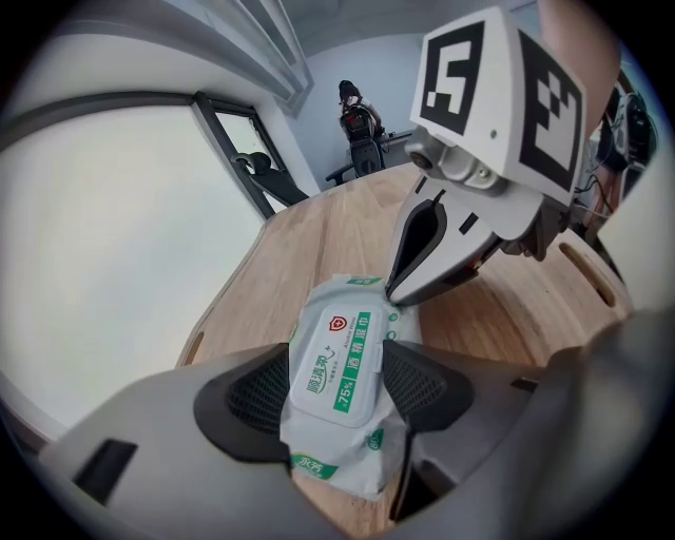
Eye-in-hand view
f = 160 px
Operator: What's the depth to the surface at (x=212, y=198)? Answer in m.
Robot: About 0.784 meters.
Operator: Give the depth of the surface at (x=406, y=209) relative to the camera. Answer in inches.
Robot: Around 5.3 inches.
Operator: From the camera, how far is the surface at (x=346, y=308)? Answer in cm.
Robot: I'd say 14.9 centimeters.
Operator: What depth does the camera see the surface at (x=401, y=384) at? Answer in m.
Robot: 0.070 meters or so.
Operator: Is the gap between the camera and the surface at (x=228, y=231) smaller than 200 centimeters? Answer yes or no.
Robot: yes
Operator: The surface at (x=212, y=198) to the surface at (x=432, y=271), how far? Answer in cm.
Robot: It comes to 115.9 centimeters.
